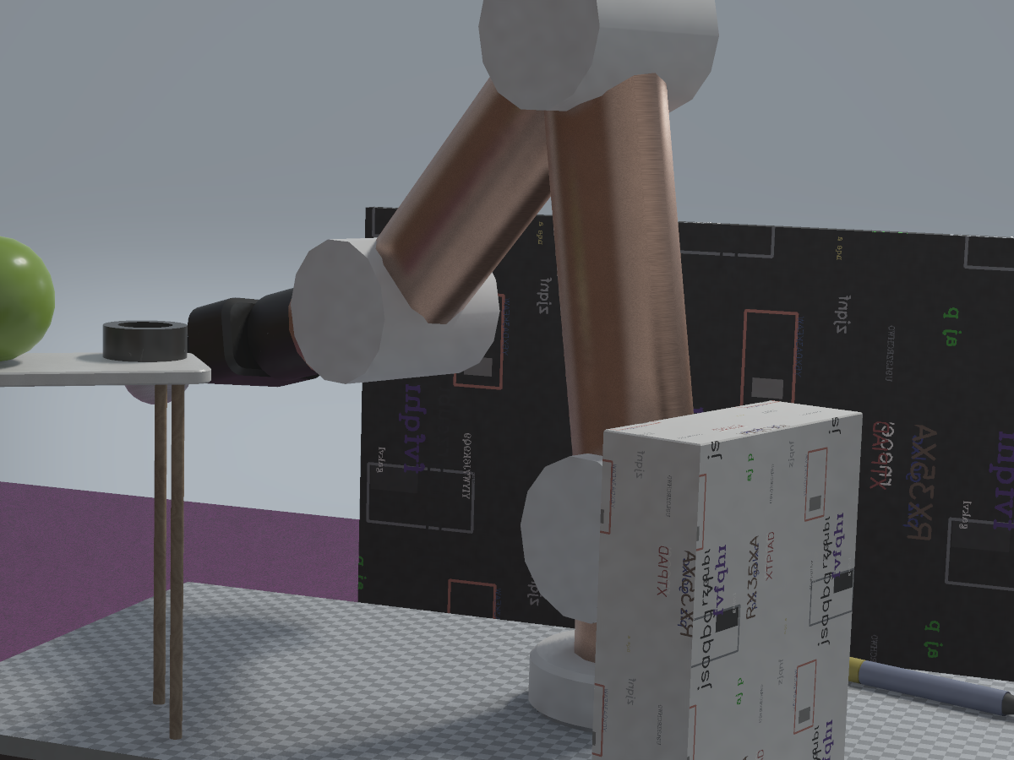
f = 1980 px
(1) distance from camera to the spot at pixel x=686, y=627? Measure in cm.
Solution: 97 cm
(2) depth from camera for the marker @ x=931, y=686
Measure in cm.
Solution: 126 cm
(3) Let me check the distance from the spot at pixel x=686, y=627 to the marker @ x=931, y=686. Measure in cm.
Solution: 34 cm
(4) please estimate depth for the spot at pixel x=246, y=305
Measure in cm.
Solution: 146 cm
